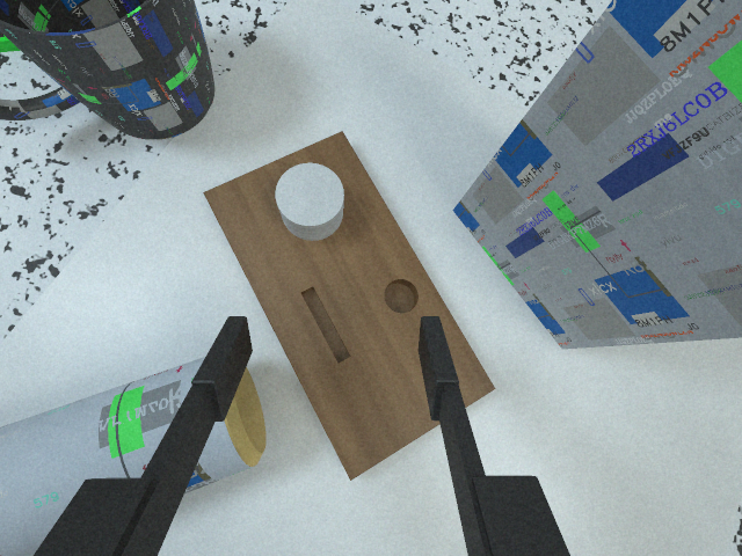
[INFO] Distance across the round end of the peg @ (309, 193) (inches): 1.3 inches
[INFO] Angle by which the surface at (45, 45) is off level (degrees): 89°
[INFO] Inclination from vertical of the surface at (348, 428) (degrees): 90°
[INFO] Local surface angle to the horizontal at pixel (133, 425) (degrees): 16°
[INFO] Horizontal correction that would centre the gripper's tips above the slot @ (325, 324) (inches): 0.4 inches
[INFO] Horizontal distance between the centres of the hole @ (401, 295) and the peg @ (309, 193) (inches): 2.7 inches
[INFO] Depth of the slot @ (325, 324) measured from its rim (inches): 0.3 inches
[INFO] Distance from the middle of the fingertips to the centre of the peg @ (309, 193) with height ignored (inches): 2.9 inches
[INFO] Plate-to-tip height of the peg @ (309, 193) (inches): 0.9 inches
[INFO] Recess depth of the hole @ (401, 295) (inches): 0.5 inches
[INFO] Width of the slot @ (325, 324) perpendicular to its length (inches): 0.3 inches
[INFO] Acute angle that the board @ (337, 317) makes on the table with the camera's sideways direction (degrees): 61°
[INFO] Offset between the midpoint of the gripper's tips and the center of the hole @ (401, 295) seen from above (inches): 1.7 inches
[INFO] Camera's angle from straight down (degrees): 14°
